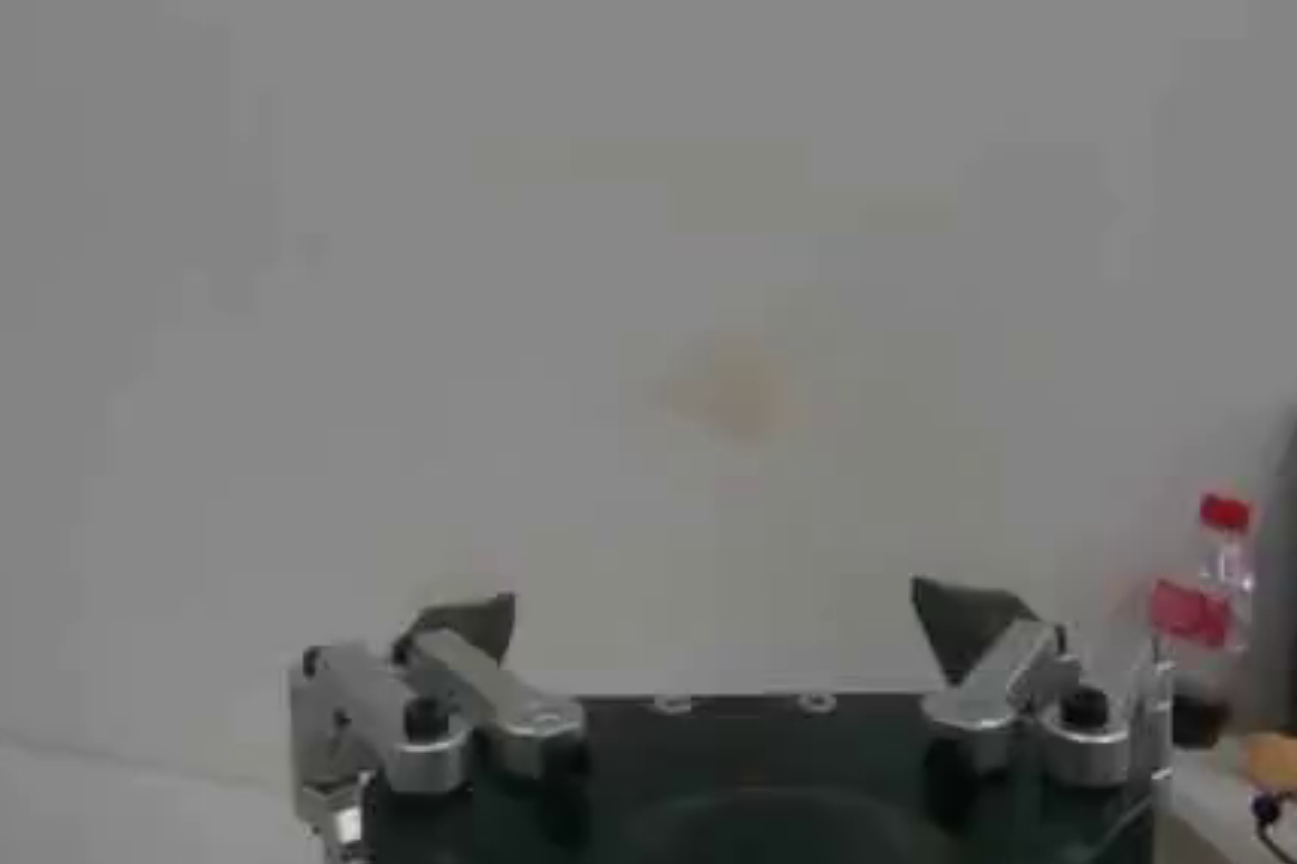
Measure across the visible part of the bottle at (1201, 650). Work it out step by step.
Physical span ~ 16.1 cm
Endpoints: (1201, 501), (1201, 747)
Span in the image = 747 - 501 = 246 px
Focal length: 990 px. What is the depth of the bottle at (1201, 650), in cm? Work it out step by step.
Depth = focal length * physical span / span in the image = 990 * 16.1 / 246 = 64.8 cm
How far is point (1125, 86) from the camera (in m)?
0.68
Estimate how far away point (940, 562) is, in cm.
67.9
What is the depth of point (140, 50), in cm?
59.4
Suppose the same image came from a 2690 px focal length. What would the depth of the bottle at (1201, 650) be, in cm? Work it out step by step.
Depth = focal length * physical span / span in the image = 2690 * 16.1 / 246 = 176.1 cm
